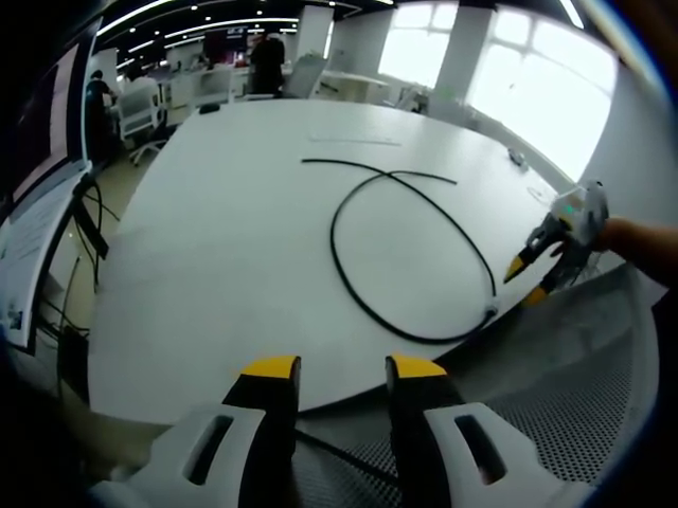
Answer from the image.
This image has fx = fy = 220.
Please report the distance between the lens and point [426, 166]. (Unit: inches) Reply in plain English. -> Measured from the camera, point [426, 166] is 22.4 inches away.
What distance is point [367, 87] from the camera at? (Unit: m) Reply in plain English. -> The estimated depth of point [367, 87] from the camera is 2.686 meters.
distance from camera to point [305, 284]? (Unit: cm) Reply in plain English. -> Seen from the camera, point [305, 284] lies at a depth of 26.4 centimeters.
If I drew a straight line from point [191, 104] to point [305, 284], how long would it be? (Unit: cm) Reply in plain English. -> Point [191, 104] and point [305, 284] are 254.9 centimeters apart.
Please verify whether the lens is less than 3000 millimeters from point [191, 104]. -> Yes
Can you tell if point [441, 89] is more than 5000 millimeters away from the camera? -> No
